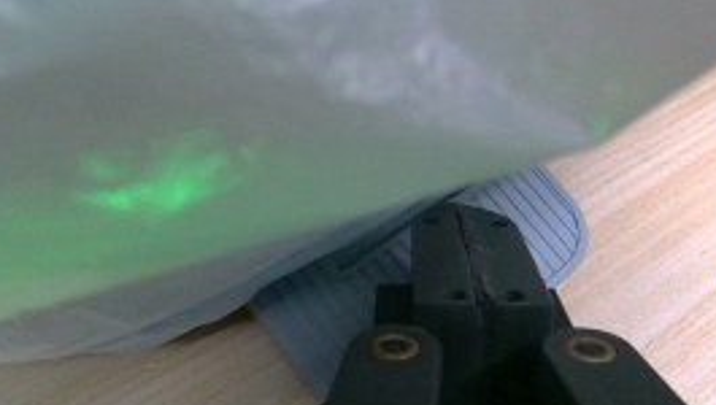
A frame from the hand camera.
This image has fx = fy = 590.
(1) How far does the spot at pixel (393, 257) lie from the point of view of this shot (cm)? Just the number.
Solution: 11.3
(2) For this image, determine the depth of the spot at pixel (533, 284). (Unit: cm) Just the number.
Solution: 8.2
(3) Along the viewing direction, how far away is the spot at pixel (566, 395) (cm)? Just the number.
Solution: 6.2
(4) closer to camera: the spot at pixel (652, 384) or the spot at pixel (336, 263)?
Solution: spot at pixel (652, 384)
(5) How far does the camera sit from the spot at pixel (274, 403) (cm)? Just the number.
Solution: 9.9
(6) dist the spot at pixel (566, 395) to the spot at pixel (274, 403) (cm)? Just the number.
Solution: 5.4
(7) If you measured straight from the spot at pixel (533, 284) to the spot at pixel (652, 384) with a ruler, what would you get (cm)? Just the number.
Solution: 2.3
